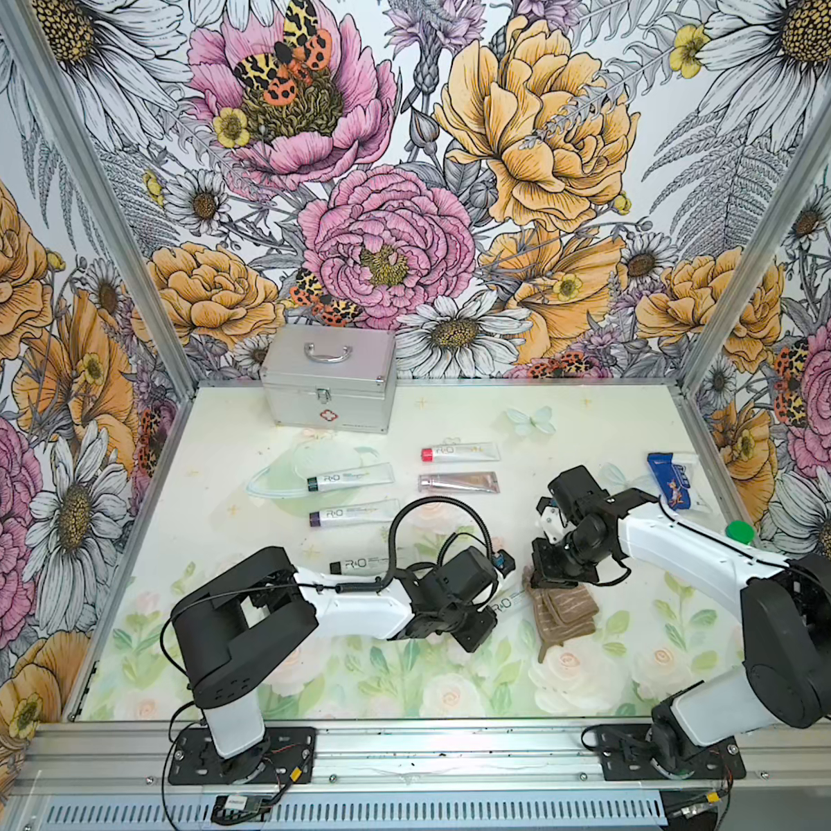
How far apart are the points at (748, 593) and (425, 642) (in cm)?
52.6
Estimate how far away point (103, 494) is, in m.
0.95
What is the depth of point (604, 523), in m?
0.66
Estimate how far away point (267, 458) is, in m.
1.10
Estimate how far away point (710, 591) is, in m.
0.53
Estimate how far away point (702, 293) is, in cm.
109.6
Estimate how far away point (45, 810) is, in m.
0.72
